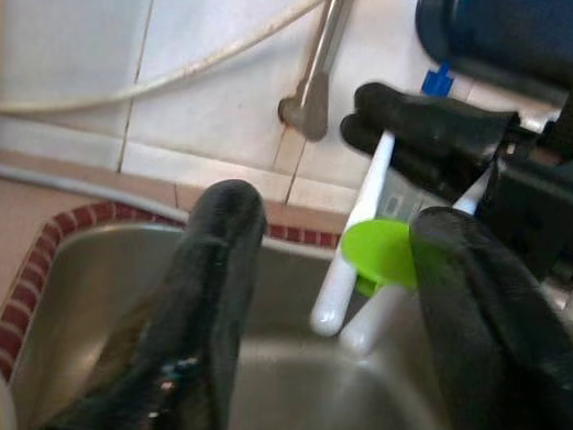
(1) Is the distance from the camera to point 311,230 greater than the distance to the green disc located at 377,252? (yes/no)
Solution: yes
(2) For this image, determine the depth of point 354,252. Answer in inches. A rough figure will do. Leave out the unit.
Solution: 5
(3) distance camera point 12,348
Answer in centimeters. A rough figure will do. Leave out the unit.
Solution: 24
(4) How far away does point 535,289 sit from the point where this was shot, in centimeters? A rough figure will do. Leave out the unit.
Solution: 6
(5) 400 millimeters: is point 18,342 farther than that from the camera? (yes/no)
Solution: no
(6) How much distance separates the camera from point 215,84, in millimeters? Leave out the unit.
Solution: 456
